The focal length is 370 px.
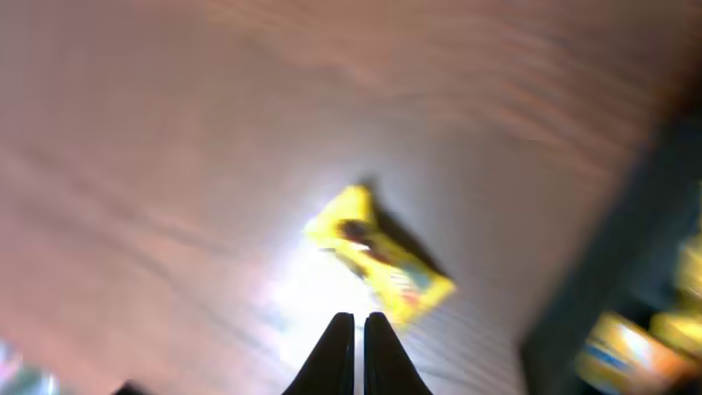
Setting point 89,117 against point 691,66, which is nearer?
point 691,66

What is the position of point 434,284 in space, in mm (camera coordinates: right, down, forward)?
(63, 66, 281)

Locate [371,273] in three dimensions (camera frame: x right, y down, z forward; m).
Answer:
(0.015, 0.055, 0.271)

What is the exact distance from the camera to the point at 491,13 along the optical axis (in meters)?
0.249

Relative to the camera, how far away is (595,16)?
23.2 centimetres

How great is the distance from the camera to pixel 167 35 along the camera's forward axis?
1.072 ft

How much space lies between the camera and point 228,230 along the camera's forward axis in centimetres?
33.8

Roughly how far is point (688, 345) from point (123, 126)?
1.530 feet

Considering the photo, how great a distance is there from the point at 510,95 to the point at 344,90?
120 mm

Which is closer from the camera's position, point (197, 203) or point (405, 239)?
point (405, 239)

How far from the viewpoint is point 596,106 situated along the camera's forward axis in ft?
0.782

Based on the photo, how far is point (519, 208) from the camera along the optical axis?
0.860 feet

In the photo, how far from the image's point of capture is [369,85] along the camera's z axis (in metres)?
0.281

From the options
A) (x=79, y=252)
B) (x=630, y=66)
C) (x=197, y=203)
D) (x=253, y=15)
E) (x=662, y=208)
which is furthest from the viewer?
(x=79, y=252)

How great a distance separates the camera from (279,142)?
0.310m

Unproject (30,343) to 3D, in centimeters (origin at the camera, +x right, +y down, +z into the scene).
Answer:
(-38.5, 17.6, 44.9)

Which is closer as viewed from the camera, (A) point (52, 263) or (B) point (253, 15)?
(B) point (253, 15)

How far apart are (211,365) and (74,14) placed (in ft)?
1.187

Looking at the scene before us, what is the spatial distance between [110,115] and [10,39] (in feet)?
0.467

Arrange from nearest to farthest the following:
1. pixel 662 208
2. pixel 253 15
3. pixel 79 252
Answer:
pixel 662 208, pixel 253 15, pixel 79 252

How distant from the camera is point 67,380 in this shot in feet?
1.439

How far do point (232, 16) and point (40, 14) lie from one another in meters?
0.216

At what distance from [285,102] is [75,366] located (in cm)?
40.2
